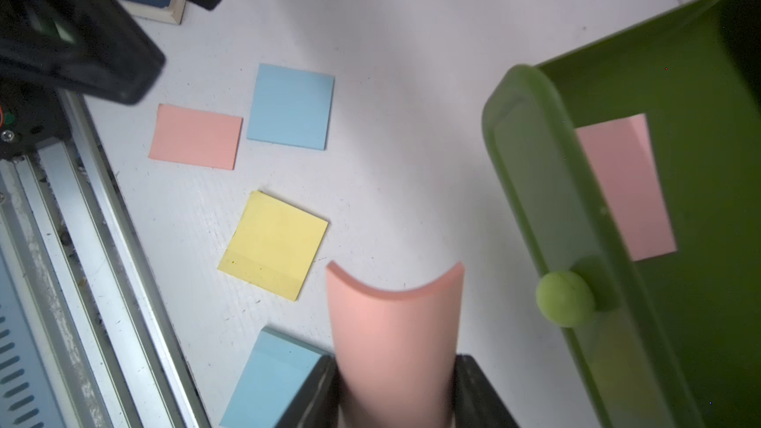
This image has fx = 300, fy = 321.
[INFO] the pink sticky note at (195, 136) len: 3.1 in
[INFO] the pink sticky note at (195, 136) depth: 11.5 in
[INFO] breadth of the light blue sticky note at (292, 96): 3.0 in
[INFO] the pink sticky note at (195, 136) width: 2.0 in
